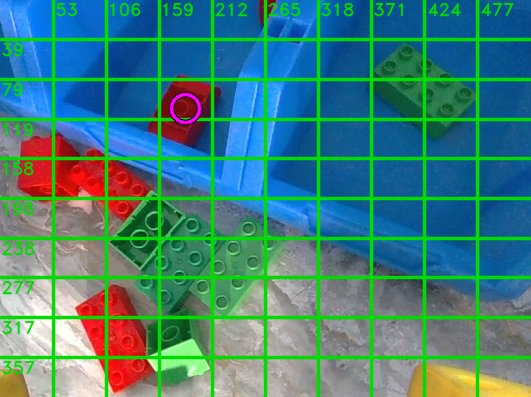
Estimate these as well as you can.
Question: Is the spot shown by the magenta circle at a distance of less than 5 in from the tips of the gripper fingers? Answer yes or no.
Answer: No

